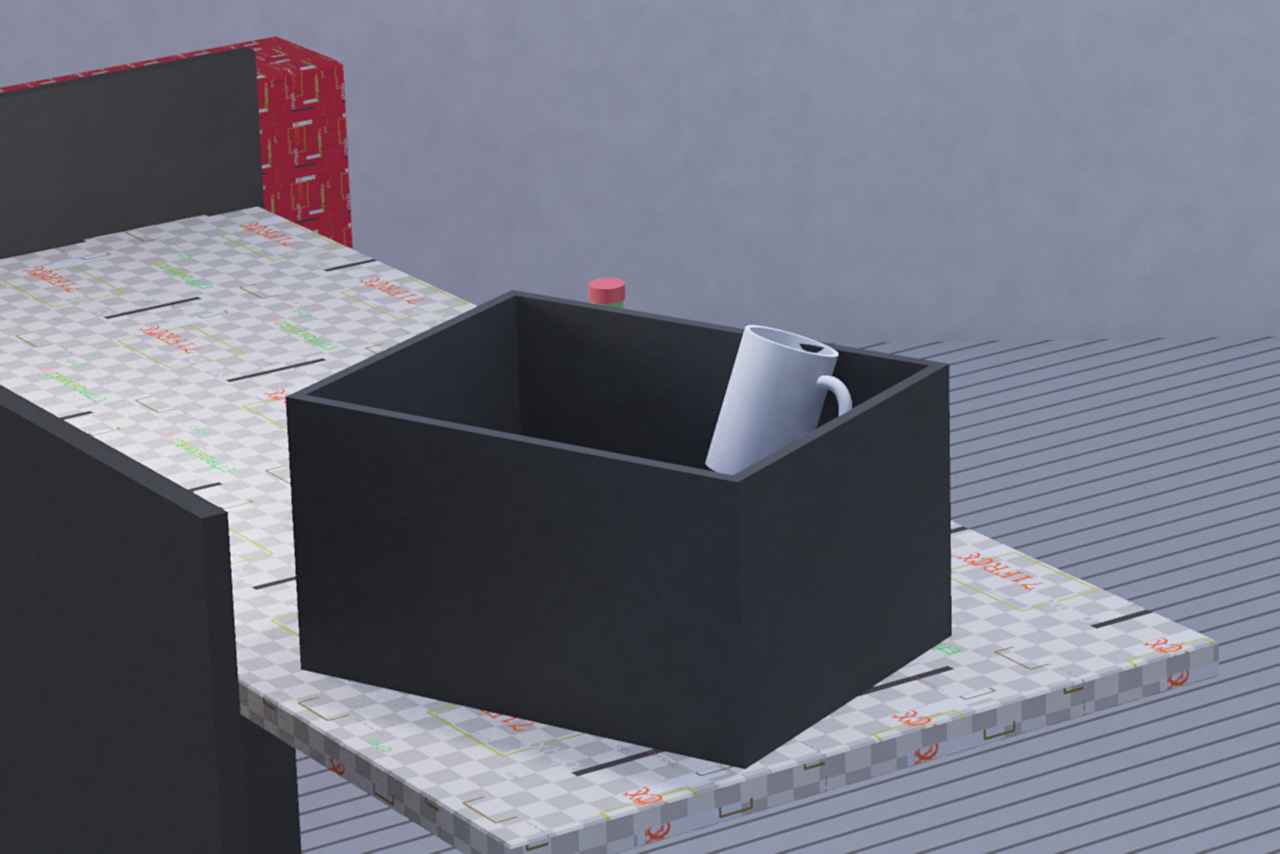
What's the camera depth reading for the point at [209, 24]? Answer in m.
about 7.20 meters
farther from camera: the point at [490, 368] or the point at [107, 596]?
the point at [490, 368]
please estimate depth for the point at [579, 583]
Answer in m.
about 3.60 meters
